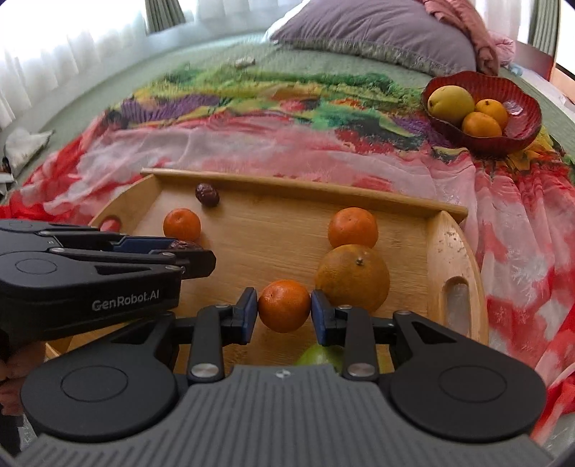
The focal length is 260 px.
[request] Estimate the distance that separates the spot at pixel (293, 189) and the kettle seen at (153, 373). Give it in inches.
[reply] I don't see a kettle.
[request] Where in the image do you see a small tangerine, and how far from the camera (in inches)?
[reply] (284, 305), 5.3 inches
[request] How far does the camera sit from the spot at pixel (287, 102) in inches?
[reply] Approx. 16.4 inches
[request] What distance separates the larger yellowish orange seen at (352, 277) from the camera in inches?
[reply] Approx. 6.2 inches
